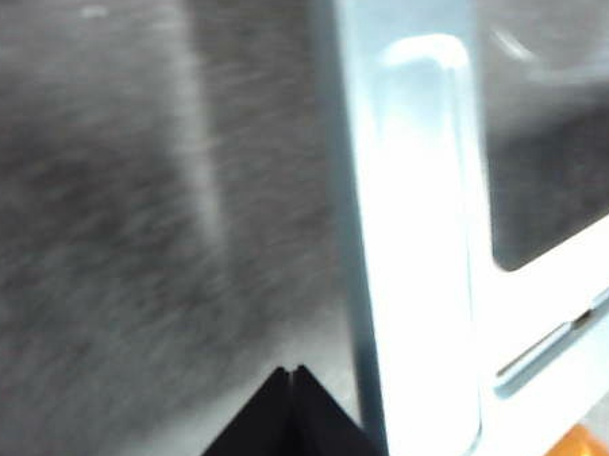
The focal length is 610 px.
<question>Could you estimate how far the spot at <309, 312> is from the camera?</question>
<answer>Depth: 0.142m.</answer>
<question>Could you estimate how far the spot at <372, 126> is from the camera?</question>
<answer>Depth: 0.107m.</answer>
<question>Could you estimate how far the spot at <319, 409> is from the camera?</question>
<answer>Depth: 0.099m.</answer>
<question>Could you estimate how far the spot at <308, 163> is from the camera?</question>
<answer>Depth: 0.138m.</answer>
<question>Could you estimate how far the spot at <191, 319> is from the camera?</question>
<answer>Depth: 0.121m.</answer>
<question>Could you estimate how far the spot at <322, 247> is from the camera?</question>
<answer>Depth: 0.143m.</answer>
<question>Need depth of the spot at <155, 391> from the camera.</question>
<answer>0.117m, roughly.</answer>
